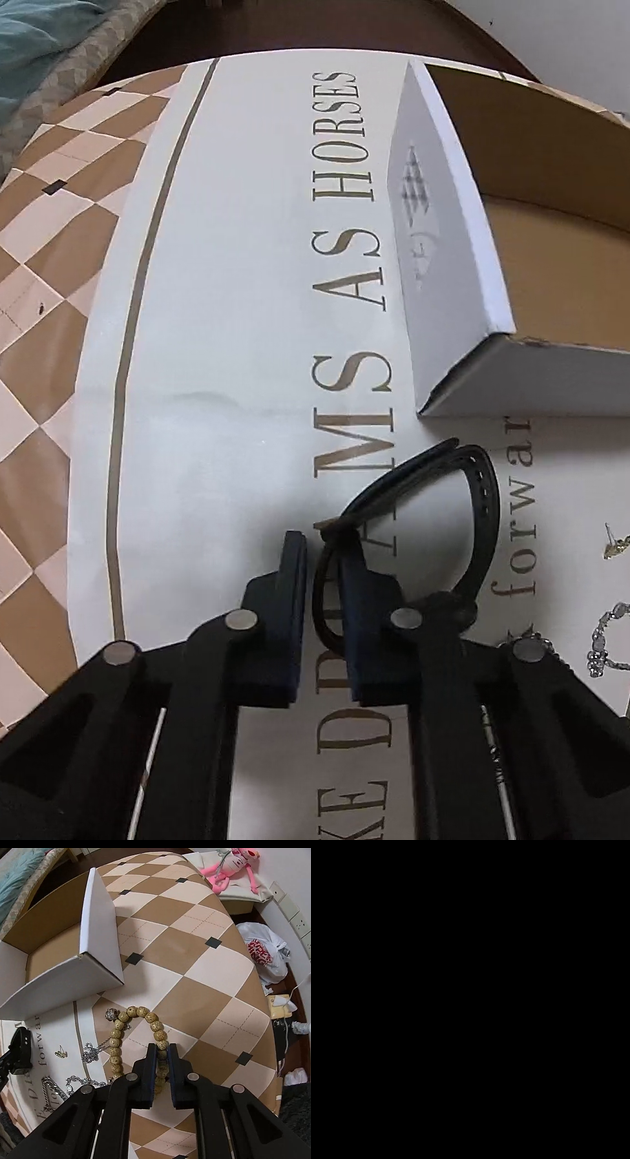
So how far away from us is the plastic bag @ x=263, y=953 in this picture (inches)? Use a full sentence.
From the lens, the plastic bag @ x=263, y=953 is about 15.2 inches away.

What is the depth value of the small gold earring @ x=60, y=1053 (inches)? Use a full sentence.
In this image, the depth of the small gold earring @ x=60, y=1053 is roughly 5.6 inches.

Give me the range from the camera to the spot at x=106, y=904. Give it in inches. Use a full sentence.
Seen from the camera, the spot at x=106, y=904 lies at a depth of 4.9 inches.

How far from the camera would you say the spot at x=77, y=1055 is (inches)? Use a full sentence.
The spot at x=77, y=1055 lies at roughly 5.4 inches from the camera.

